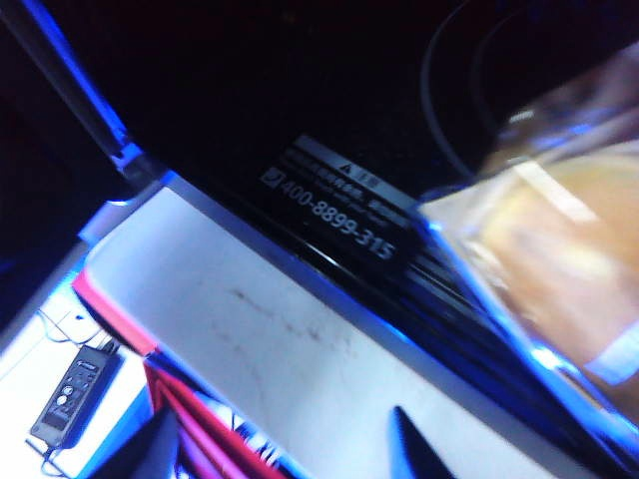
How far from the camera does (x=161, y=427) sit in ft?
0.285

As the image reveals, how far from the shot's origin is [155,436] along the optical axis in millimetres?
84
